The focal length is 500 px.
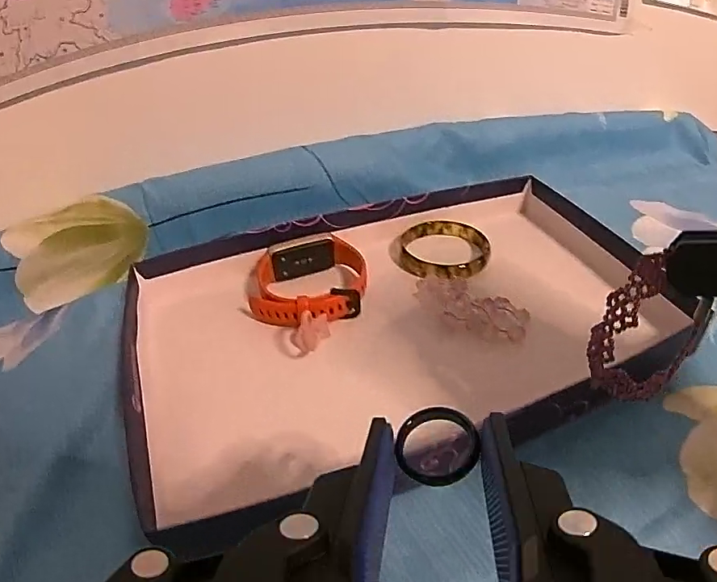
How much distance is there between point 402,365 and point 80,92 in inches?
11.75

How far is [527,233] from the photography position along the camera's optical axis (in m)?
0.350

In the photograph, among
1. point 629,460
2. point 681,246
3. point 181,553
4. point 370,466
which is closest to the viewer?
point 370,466

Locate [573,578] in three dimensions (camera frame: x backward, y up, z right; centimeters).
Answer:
(-6.3, -4.6, 3.2)

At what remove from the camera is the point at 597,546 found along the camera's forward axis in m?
0.064

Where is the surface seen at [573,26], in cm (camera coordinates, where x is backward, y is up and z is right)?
(-41.1, 26.8, 20.4)

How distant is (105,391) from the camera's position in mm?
244

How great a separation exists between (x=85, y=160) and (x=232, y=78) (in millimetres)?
129

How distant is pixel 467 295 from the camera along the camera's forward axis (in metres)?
0.290

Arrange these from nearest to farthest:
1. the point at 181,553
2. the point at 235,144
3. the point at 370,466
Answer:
the point at 370,466 < the point at 181,553 < the point at 235,144

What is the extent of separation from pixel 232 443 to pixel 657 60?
59.0 centimetres

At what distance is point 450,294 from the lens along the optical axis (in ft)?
0.955

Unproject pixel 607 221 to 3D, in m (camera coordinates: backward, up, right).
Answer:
(-0.362, 0.058, 0.199)

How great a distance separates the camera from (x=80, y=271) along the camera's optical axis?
1.138ft

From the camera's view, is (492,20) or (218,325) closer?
(218,325)

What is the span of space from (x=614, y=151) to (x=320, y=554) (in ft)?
1.735

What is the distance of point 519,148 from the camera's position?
0.441m

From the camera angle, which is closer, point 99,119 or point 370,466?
point 370,466

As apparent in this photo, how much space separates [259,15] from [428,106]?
0.169 meters

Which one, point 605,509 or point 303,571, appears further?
point 605,509

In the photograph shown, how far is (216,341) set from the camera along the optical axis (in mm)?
272

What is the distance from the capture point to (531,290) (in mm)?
297

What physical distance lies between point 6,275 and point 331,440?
0.298 metres
